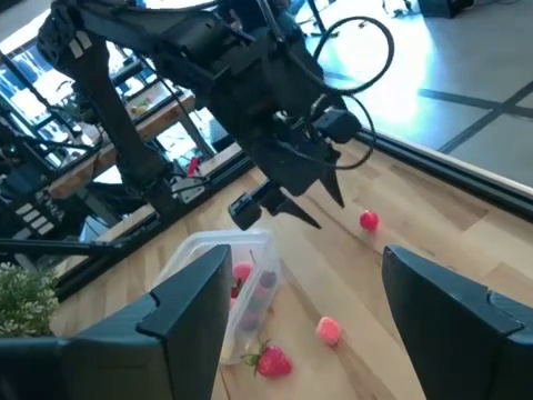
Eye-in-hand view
(1) On which side of the gripper does the pink fruit located at x=327, y=328 appear in the picture, right or left?
Solution: right
(2) Which horizontal direction in the frame should the gripper slide to get away from the strawberry located at x=270, y=361?
Solution: right
(3) Can you tell me whether the gripper should move up or down in the image to get away from the pink fruit located at x=327, y=328?
Solution: up
